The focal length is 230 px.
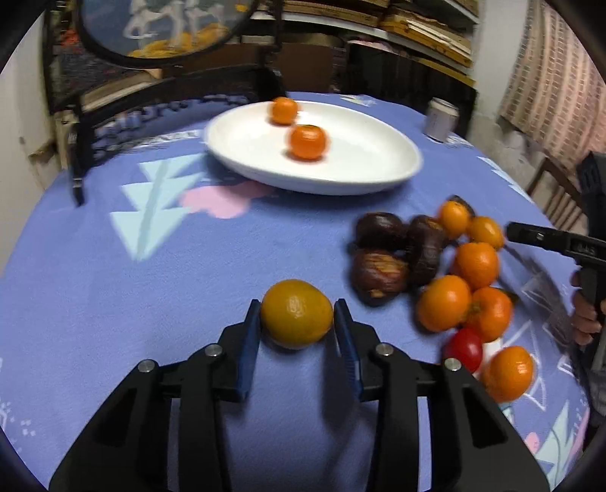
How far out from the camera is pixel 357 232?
151mm

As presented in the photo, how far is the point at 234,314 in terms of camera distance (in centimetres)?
13.2

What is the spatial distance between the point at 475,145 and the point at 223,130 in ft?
5.533

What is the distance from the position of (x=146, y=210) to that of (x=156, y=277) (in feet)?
0.266

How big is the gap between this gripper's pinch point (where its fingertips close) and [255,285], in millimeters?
34

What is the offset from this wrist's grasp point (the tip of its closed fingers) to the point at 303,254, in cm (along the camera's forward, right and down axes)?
(3.7, 0.2, -2.9)

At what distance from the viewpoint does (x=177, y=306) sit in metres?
0.129

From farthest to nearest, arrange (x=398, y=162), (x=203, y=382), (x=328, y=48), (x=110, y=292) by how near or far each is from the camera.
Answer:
(x=328, y=48) > (x=398, y=162) > (x=110, y=292) > (x=203, y=382)

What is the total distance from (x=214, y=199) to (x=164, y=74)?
1.013 metres

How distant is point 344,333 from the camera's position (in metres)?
0.095

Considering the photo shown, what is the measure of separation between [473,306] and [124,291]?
0.242 meters

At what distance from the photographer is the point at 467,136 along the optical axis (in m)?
1.165

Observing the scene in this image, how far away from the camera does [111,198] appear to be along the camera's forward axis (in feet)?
0.614

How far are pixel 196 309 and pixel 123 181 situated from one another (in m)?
0.200

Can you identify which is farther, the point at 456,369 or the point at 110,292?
the point at 110,292

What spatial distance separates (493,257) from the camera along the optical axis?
13.5cm

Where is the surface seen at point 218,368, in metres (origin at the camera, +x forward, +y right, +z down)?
(0.070, -0.029, 0.043)

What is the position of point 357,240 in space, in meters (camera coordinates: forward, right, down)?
(0.153, 0.038, -0.004)

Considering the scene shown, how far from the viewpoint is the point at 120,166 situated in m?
0.228

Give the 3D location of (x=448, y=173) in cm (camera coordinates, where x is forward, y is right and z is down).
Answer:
(29.8, 23.2, -11.5)

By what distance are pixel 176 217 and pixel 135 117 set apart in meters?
0.219

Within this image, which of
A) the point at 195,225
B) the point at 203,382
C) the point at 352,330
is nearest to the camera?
the point at 203,382

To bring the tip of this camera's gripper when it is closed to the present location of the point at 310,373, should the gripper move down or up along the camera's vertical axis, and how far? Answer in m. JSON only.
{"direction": "down", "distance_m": 0.034}

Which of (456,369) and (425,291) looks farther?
(425,291)

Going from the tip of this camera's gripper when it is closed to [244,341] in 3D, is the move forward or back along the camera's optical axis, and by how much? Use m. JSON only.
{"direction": "back", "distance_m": 0.045}

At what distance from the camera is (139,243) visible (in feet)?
0.510

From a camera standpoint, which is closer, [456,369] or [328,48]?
[456,369]
